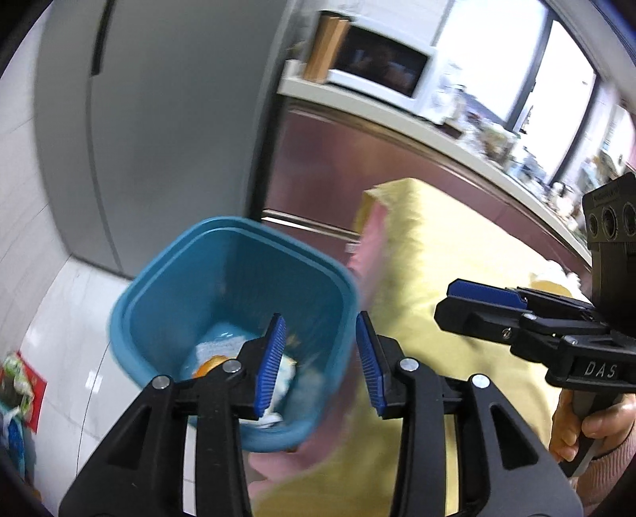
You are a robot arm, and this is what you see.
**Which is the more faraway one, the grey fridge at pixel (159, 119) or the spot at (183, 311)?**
the grey fridge at pixel (159, 119)

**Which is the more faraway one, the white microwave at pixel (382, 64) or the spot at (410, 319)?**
the white microwave at pixel (382, 64)

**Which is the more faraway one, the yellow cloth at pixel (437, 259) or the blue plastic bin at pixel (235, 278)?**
the blue plastic bin

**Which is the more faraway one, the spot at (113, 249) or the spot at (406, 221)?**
the spot at (113, 249)

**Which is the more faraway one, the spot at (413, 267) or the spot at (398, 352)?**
the spot at (413, 267)

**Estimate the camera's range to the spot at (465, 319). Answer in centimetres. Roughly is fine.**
10 cm

